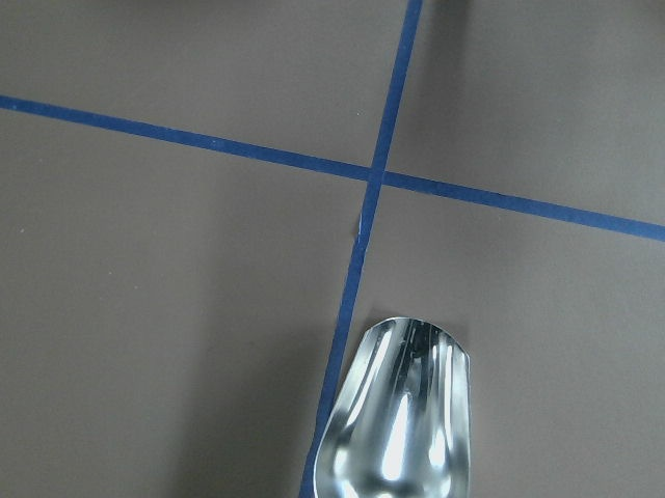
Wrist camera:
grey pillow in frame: No
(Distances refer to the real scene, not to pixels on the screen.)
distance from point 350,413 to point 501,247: 15 centimetres
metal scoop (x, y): 400,416
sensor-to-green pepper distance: Green pepper not visible
